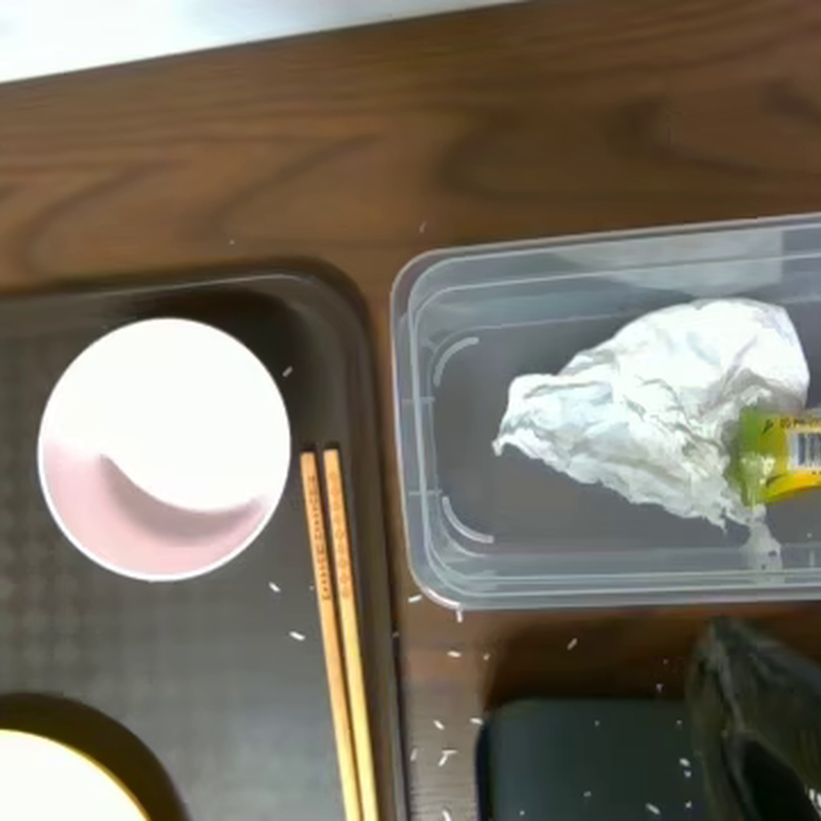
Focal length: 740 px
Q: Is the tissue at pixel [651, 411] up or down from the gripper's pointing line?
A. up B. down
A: B. down
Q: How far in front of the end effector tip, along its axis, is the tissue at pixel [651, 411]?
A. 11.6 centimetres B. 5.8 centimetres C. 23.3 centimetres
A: C. 23.3 centimetres
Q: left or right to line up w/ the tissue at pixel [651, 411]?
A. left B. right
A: B. right
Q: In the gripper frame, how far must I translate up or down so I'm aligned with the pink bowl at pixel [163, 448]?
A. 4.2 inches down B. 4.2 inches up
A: A. 4.2 inches down
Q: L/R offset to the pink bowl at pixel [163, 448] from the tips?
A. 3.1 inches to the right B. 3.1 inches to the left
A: B. 3.1 inches to the left
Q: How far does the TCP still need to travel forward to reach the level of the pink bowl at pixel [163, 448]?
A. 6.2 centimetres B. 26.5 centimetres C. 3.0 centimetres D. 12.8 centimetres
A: B. 26.5 centimetres
